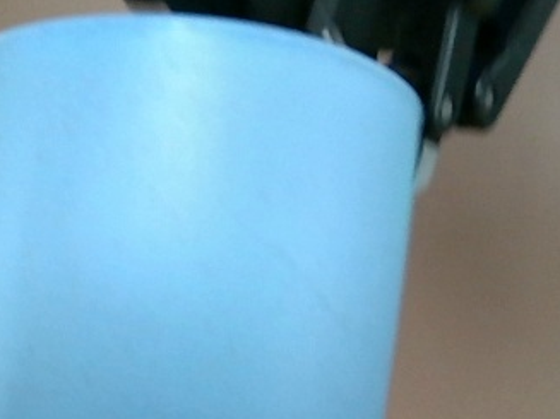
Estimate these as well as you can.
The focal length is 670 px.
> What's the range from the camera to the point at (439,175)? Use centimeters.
Approximately 60.2 cm.
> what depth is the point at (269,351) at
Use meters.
0.083 m.
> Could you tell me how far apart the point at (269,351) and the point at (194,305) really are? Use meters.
Roughly 0.012 m.
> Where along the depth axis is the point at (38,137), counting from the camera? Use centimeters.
Close to 8.0 cm.
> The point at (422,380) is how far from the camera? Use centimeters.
About 47.3 cm from the camera.
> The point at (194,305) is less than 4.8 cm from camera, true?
no
